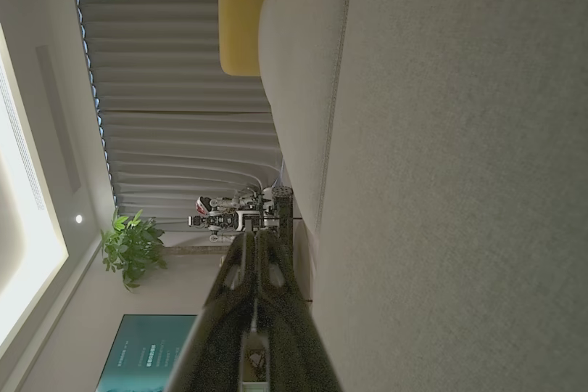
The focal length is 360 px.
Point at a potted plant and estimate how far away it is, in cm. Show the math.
Location: (132, 247)
Edge pixels: (131, 216), (136, 287)
Size in the image = sqrt((136 - 131)**2 + (287 - 216)**2) = 71 px
Real size ~ 77.0 cm
Distance = focal length * real size / size in the image = 360 * 77.0 / 71 = 390.4 cm
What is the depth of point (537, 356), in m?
0.149
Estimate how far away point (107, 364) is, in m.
2.884
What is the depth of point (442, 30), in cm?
19.6
